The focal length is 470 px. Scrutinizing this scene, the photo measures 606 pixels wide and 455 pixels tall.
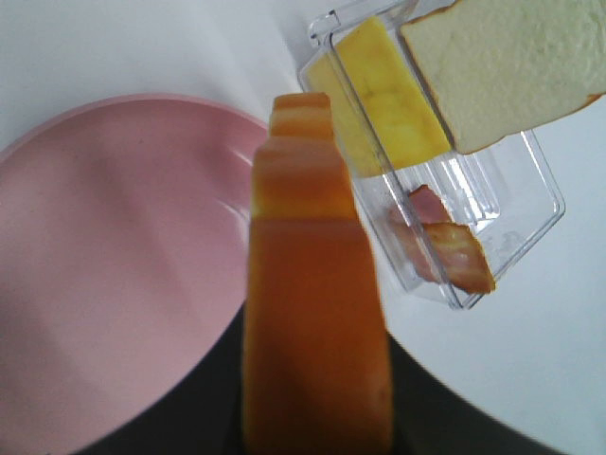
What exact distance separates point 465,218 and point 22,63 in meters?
0.314

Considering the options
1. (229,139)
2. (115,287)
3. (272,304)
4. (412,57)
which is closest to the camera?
(272,304)

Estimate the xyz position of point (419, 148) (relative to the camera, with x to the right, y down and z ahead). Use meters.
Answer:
(0.065, -0.032, 0.258)

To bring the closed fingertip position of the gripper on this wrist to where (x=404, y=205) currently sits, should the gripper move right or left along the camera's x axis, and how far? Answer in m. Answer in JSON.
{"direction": "right", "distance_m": 0.062}

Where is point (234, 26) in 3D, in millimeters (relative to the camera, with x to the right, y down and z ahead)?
(-42, -115, 298)

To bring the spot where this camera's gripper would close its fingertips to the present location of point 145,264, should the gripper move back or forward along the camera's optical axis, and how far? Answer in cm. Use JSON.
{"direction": "forward", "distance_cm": 13.0}

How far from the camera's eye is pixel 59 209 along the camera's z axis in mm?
232

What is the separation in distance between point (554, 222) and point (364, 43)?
7.97 inches

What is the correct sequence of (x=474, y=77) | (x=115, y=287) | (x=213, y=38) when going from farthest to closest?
(x=474, y=77) → (x=213, y=38) → (x=115, y=287)

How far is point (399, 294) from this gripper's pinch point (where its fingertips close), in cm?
22.3

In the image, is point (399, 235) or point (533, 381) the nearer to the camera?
point (399, 235)

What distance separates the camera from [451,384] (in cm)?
34.5

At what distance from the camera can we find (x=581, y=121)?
465 millimetres

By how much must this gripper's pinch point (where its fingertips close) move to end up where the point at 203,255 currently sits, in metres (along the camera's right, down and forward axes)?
(-0.056, -0.004, 0.145)

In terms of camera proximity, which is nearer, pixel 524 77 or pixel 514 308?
pixel 524 77

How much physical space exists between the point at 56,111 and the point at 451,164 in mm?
277

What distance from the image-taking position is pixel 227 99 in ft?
0.949

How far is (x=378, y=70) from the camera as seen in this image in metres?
0.254

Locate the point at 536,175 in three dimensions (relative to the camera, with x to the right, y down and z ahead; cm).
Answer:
(17.9, -2.4, 35.9)

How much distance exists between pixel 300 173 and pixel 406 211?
0.677 feet

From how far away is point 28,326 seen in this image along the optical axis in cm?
22.2

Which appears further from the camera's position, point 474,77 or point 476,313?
point 476,313

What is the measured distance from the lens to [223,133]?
0.267 meters

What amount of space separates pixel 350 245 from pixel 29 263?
8.24 inches

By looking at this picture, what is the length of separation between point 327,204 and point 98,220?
19.7 centimetres

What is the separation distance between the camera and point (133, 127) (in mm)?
247

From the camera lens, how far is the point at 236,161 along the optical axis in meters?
0.276
